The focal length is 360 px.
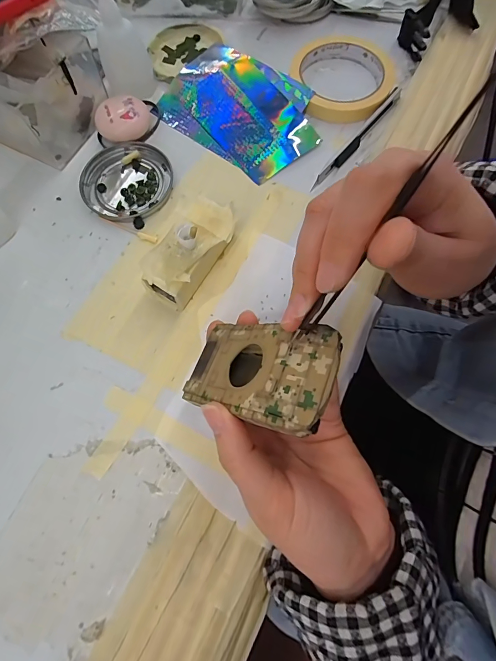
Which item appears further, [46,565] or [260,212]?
[260,212]

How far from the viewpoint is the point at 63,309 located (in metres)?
0.278

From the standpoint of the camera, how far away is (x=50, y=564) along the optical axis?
0.788 feet

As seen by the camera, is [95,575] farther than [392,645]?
Yes

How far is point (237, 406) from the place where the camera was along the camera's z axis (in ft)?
0.598

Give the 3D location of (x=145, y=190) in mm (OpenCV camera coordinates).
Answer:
(-91, -125, 300)

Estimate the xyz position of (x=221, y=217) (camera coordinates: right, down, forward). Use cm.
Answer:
(-2.1, -8.6, 25.9)

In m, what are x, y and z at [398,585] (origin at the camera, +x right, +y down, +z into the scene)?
(0.071, 0.118, 0.195)

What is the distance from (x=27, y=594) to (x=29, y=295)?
0.643ft

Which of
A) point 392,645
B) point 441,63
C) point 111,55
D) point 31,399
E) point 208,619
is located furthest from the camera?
point 441,63

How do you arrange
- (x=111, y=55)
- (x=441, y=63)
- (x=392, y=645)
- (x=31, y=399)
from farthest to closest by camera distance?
(x=441, y=63)
(x=111, y=55)
(x=31, y=399)
(x=392, y=645)

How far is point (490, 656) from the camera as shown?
0.631 feet

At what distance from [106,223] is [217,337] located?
0.511 feet

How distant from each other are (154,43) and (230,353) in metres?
0.352

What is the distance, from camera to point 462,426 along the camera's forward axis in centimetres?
26.7

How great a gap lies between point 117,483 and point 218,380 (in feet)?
0.363

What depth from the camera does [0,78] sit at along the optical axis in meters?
0.262

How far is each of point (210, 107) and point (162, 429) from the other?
0.287 metres

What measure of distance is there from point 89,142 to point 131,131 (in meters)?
0.046

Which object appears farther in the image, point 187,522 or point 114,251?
point 114,251

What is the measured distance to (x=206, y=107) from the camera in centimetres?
32.0

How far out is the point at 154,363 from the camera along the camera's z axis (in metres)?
0.269

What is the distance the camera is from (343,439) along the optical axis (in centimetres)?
22.5
